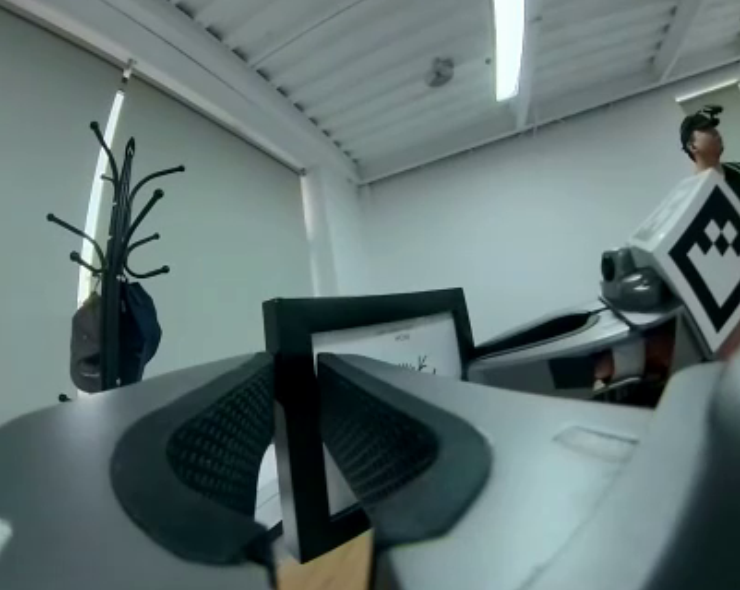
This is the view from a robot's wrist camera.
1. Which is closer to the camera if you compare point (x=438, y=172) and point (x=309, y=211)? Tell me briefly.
That would be point (x=309, y=211).
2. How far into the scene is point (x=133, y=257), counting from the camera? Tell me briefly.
The camera is 0.93 metres from point (x=133, y=257).
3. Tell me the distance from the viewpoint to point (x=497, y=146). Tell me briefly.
It's about 2.83 metres away.
